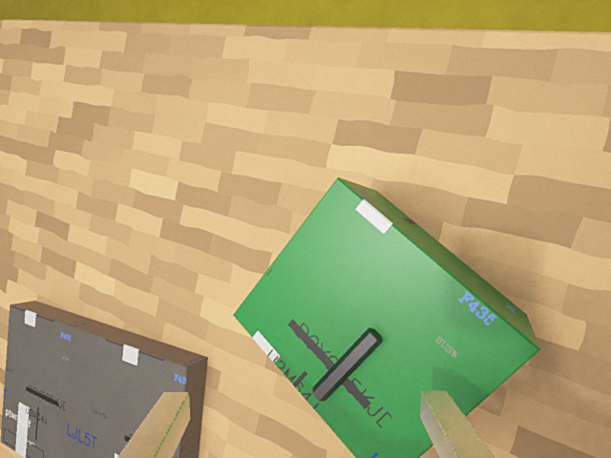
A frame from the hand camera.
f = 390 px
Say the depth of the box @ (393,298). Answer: around 15.7 cm
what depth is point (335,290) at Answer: around 16.8 cm
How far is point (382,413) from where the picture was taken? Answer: around 15.9 cm
